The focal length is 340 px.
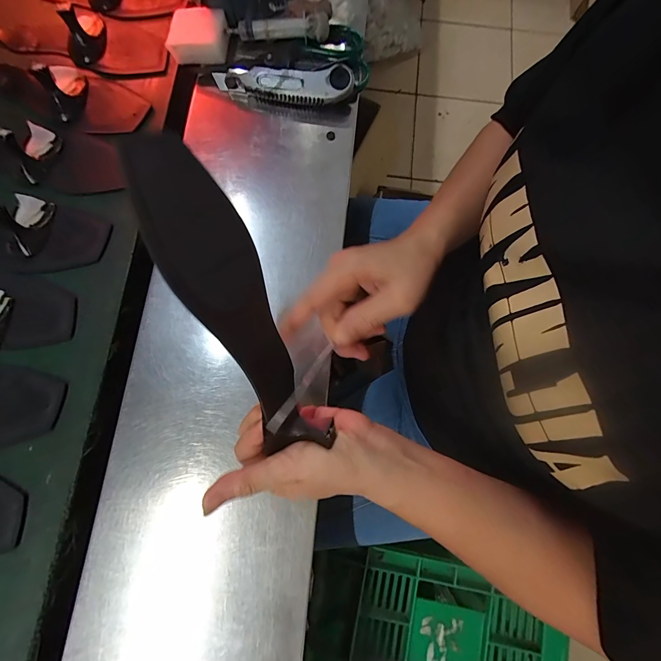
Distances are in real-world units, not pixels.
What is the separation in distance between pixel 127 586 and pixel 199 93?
0.519 meters

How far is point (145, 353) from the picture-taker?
0.339m

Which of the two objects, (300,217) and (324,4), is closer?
(300,217)

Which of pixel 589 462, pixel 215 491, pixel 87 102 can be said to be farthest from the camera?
pixel 87 102

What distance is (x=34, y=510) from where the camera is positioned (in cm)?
32.4

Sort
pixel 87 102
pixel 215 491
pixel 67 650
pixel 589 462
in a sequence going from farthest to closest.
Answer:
pixel 87 102
pixel 67 650
pixel 215 491
pixel 589 462

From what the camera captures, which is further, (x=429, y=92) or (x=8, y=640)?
(x=429, y=92)

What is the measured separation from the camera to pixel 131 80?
1.421 ft

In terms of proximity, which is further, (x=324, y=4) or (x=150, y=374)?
(x=324, y=4)

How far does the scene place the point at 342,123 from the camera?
0.430m

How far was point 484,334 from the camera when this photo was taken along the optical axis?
0.997ft

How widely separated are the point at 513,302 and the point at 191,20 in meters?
0.484

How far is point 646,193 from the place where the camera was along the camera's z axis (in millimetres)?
173

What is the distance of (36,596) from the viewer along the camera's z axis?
30.8cm

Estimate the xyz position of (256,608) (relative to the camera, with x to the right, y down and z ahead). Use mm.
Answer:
(-63, 237, 292)

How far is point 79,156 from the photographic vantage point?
40.0 cm

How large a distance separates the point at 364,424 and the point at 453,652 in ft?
1.547

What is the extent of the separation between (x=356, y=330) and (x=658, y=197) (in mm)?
181

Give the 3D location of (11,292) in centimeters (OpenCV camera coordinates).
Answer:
(-33.9, -4.0, 36.3)

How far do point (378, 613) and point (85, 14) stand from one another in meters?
0.914

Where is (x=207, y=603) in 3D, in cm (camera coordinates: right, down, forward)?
(-10.5, 23.4, 29.2)

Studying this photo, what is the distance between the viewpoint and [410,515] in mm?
247

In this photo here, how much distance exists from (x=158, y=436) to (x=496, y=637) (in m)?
0.549
